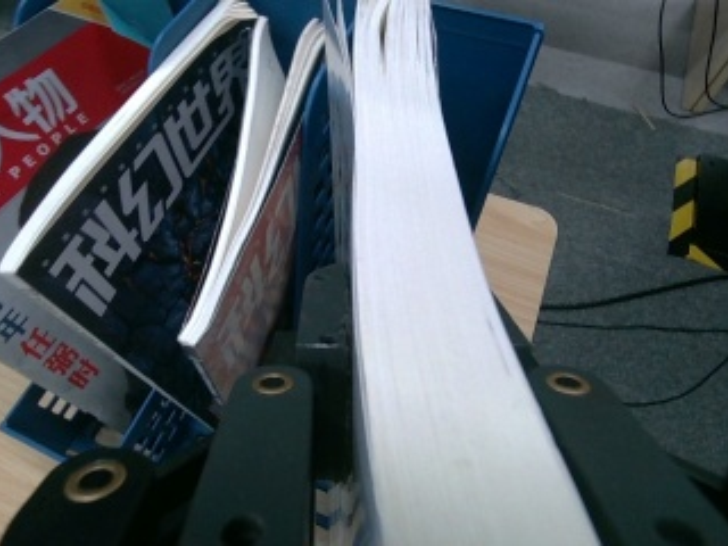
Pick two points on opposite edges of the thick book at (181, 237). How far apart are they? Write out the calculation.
True span ~ 16.8 cm
Opposite edges: (101, 346), (313, 61)
Span in pixels = sqrt((313 - 101)**2 + (346 - 61)**2) = 355 px
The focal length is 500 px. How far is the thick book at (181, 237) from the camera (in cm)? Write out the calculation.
Depth = focal length * true span / span in pixels = 500 * 16.8 / 355 = 23.7 cm
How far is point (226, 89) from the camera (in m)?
0.278
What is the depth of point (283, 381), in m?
0.076
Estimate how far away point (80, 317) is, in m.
0.215
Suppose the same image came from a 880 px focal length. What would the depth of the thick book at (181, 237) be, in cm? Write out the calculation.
Depth = focal length * true span / span in pixels = 880 * 16.8 / 355 = 41.6 cm
